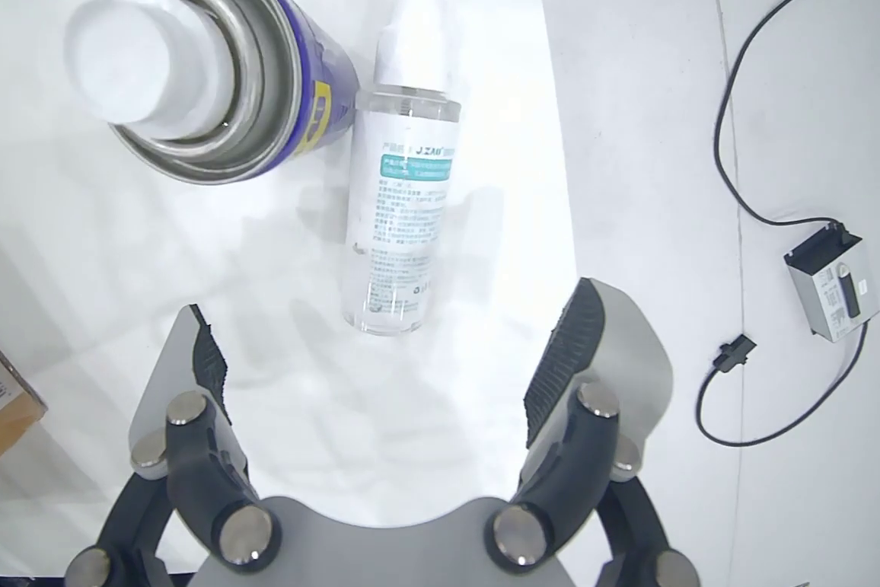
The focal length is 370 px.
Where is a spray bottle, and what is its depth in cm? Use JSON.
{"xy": [406, 124], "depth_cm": 13.1}
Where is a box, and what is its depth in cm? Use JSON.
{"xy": [0, 409], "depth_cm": 20.2}
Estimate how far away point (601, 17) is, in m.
0.596
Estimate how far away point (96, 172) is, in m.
0.174
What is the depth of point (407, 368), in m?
0.212
